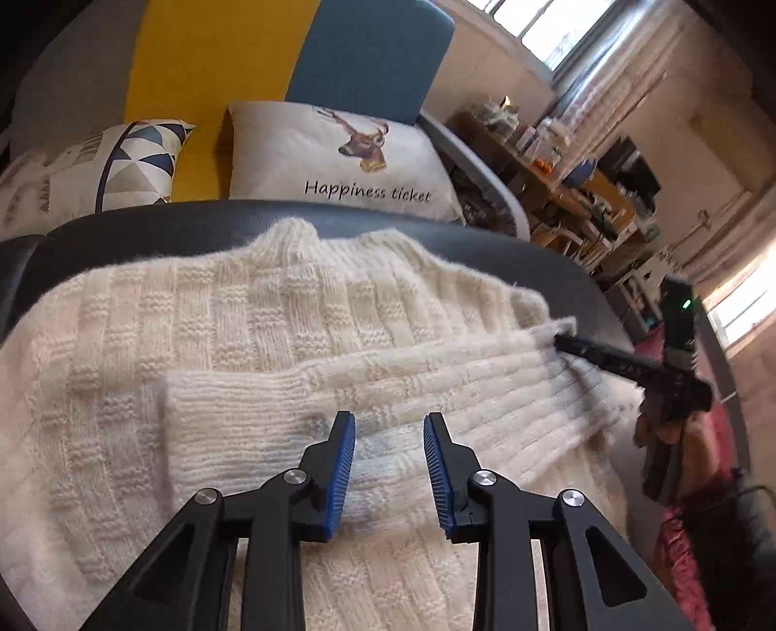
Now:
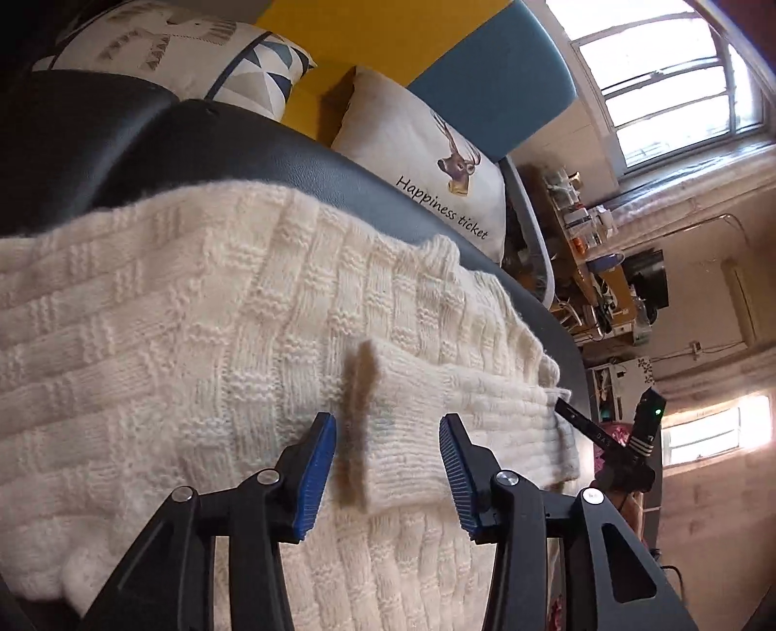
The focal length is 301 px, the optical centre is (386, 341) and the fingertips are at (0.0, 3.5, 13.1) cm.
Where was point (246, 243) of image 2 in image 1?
[61, 337]
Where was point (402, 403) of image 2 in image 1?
[214, 433]
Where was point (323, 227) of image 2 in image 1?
[118, 288]
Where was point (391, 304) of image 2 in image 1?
[211, 324]
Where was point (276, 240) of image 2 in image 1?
[81, 321]
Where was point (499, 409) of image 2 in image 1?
[428, 388]
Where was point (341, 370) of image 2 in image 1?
[157, 414]
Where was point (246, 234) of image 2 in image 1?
[58, 330]
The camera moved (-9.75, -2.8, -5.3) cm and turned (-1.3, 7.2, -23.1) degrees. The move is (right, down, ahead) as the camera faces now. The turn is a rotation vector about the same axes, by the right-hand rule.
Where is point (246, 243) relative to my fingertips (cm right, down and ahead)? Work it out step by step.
In image 1: (61, 337)
Lens distortion: too large to triangulate
Depth by eye ≈ 11.2 cm
Right of the camera ≈ -5.9 cm
Down from the camera ≈ -4.1 cm
Offset = (right, down, depth) - fingertips = (-5.9, -4.1, 11.2) - (0.0, 3.5, 13.1) = (-5.9, -7.6, -1.9) cm
Would the fingertips close on that exact spot? no
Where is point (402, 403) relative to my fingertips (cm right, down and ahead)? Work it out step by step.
In image 1: (214, 433)
Lens distortion: too large to triangulate
Depth by eye ≈ 15.2 cm
Right of the camera = (x - centre x) * depth / focal length = (402 - 386) * 15.2 / 301 = 0.8 cm
Down from the camera = (y - centre y) * depth / focal length = (403 - 341) * 15.2 / 301 = 3.1 cm
Offset = (right, down, depth) - fingertips = (0.8, 3.1, 15.2) - (0.0, 3.5, 13.1) = (0.8, -0.4, 2.1) cm
Would the fingertips close on that exact spot? no
